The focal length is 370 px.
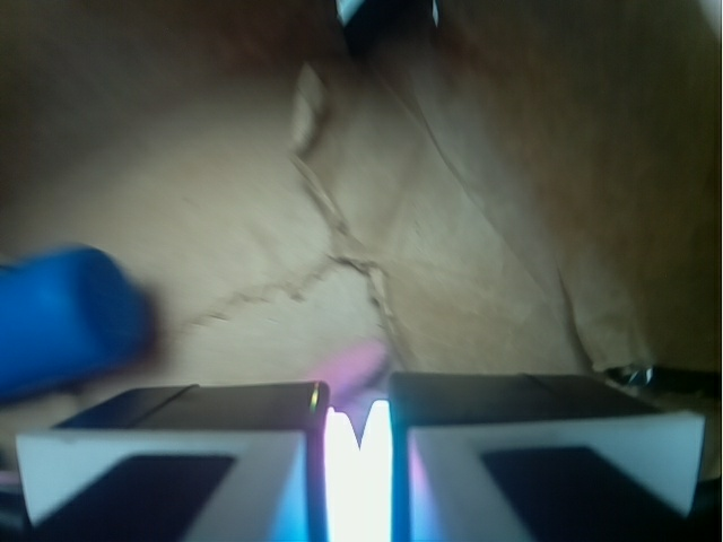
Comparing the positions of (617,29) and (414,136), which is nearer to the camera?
(617,29)

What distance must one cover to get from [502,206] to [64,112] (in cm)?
15.9

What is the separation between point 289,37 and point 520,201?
106mm

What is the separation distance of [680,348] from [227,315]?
0.439 feet

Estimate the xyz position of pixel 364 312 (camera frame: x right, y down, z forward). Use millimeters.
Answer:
(7, 12, 128)

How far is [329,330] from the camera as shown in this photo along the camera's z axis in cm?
12.6

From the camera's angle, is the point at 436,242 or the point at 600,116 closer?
the point at 600,116

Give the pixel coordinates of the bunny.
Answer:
(358,470)

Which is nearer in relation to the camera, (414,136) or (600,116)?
(600,116)

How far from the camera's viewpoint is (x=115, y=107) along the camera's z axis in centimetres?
12.9

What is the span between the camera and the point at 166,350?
12.2 cm

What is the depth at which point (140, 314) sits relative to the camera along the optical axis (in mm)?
119

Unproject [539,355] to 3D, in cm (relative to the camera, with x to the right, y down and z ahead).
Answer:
(6.5, 2.6, 12.2)

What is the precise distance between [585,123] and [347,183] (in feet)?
0.253

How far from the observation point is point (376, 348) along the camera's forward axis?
12.4 centimetres

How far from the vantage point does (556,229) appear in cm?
12.5

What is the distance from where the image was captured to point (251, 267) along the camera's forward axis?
5.18 inches

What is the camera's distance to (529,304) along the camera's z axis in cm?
12.8
